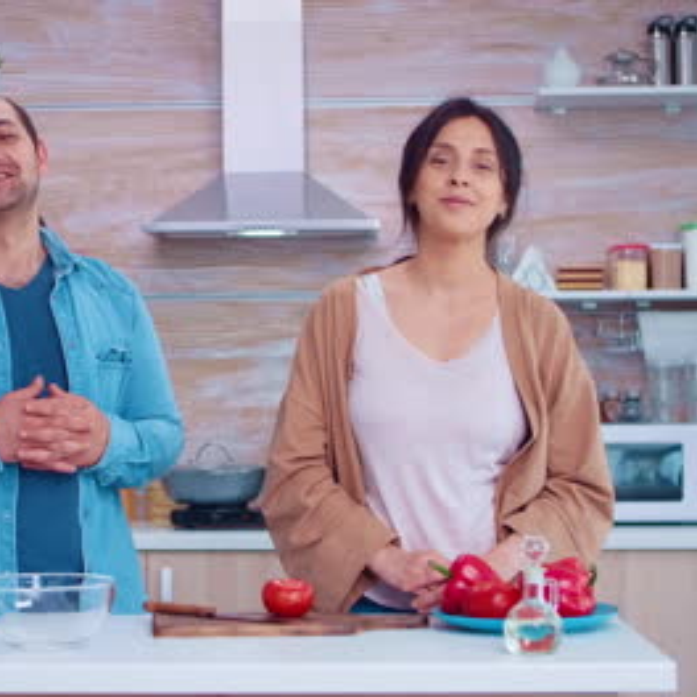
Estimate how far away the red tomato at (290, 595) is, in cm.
210.7
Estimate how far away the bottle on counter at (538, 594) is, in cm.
188.6
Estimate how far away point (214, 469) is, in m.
4.316
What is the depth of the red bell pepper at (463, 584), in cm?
208.4
